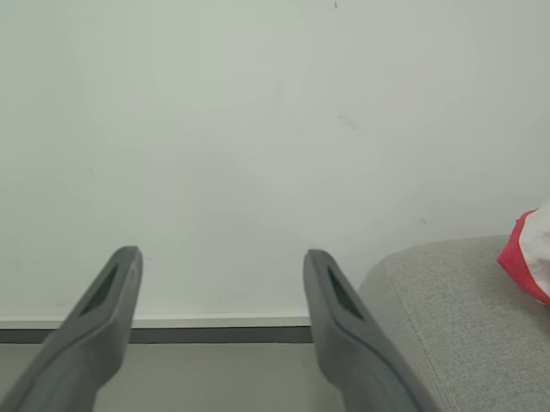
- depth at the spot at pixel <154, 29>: 0.611 m
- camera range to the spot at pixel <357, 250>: 0.755 m
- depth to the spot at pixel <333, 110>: 0.660 m
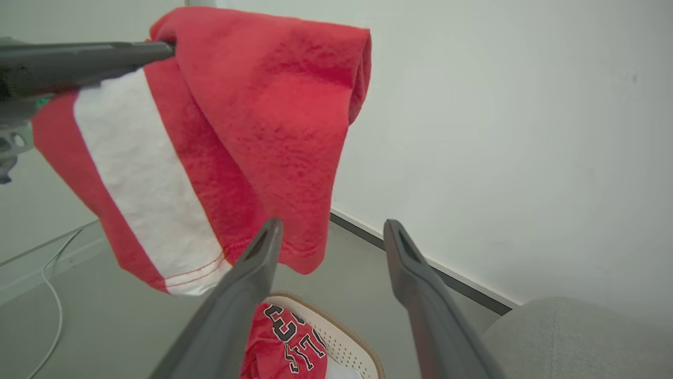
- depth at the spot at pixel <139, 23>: 0.618 m
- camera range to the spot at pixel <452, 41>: 0.498 m
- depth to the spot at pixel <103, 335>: 0.626 m
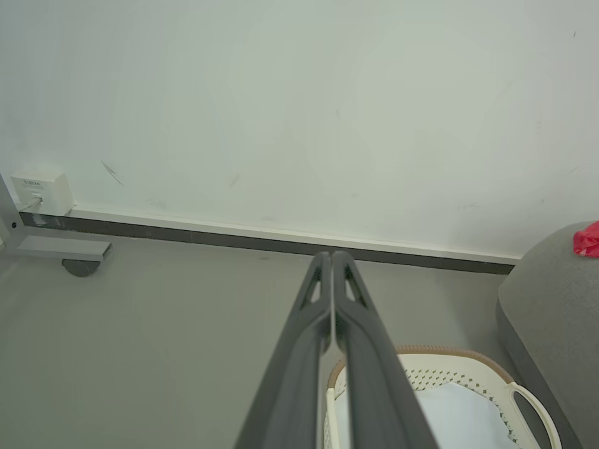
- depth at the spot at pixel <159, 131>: 0.660 m
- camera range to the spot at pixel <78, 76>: 0.601 m
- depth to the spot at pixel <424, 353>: 0.459 m
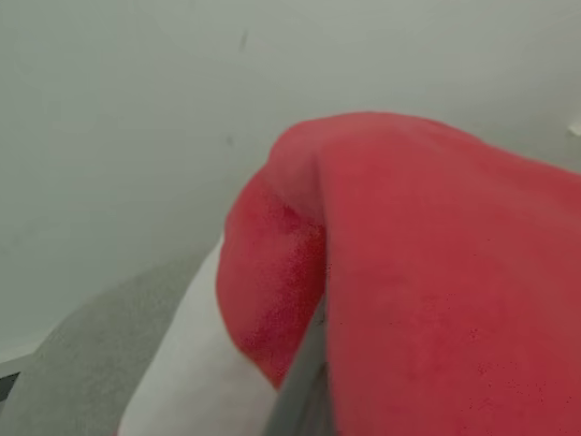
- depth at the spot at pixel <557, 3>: 0.452 m
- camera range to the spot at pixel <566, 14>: 0.461 m
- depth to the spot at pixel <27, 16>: 0.386 m
